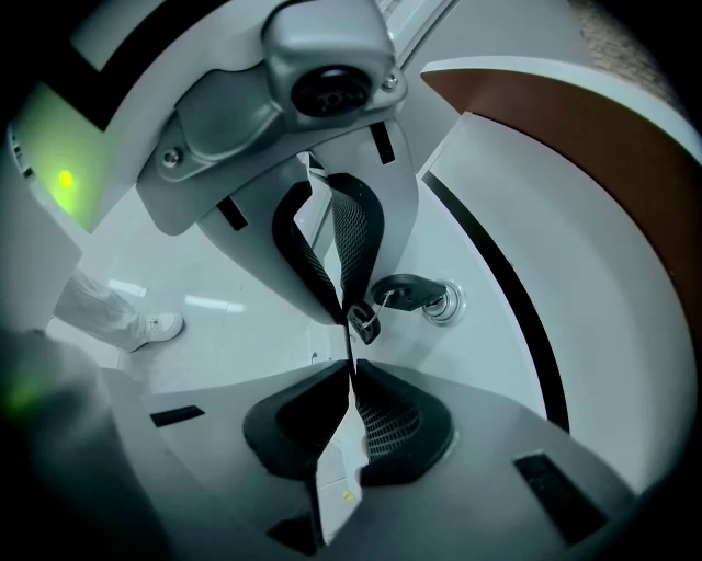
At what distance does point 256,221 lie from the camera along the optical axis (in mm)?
67

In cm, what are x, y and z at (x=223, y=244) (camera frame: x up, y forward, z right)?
(1.7, 6.6, -6.1)

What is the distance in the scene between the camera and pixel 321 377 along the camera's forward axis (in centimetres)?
6.4

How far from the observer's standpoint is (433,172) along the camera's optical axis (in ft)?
0.477

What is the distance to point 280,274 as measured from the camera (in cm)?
8.7

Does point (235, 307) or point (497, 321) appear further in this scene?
point (235, 307)

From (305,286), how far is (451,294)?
0.113m

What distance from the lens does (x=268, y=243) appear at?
74mm

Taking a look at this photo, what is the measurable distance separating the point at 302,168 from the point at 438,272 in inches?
5.25

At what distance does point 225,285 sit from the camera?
0.579 metres

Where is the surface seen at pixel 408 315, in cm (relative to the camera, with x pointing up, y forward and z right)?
(-3.6, 16.4, 5.7)

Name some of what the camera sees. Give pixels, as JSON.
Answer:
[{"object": "key", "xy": [408, 292]}]

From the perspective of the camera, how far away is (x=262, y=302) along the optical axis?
0.598m

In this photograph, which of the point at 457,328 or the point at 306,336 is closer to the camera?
the point at 457,328

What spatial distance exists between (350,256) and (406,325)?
10.3cm

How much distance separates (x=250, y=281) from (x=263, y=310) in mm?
150

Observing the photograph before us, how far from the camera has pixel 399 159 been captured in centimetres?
6.9

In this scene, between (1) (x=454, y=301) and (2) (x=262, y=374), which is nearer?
(1) (x=454, y=301)
